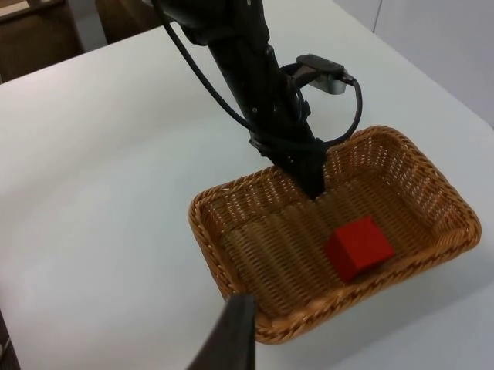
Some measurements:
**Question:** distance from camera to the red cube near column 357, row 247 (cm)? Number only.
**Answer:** 50.4

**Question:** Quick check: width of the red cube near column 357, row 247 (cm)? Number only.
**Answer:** 6.6

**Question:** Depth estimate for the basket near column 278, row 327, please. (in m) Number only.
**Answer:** 0.471

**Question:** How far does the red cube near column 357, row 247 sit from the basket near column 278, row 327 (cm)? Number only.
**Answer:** 12.0

